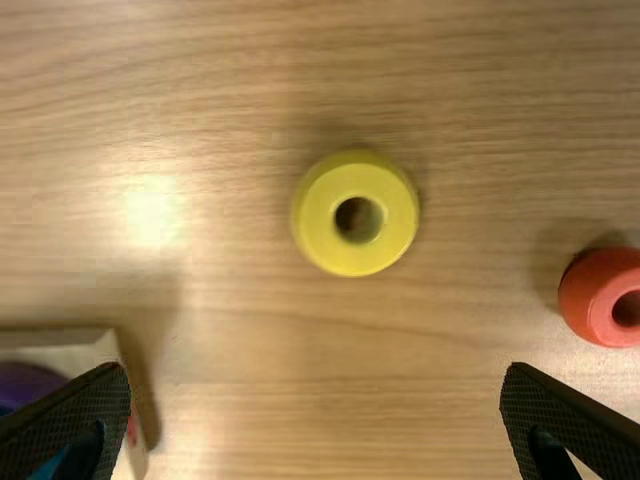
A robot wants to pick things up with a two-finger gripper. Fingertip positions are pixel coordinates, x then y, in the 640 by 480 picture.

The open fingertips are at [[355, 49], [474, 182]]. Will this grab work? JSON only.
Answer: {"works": false, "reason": "misses"}

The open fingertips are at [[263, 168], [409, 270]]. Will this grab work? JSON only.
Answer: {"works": true}

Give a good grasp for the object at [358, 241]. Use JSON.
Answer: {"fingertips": [[273, 238], [436, 173]]}

